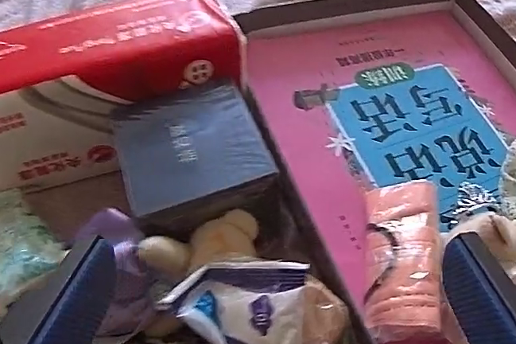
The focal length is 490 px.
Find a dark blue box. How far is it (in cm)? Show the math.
Position in the image: (193, 161)
Endpoints: (123, 181), (268, 145)
Span in pixels = √((268 − 123)² + (181 − 145)²) = 149 px
Real span ≈ 7.7 cm
Distance = focal length × real span / span in pixels = 490 × 7.7 / 149 = 25.3 cm
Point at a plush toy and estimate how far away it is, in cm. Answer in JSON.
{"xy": [201, 240], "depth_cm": 23.3}
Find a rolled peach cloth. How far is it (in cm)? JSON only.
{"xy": [404, 272], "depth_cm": 24.0}
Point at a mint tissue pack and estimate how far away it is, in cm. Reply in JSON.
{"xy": [2, 248], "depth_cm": 22.3}
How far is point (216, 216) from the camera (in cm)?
24.3
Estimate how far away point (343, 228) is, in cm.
28.6
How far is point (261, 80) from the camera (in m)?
0.352
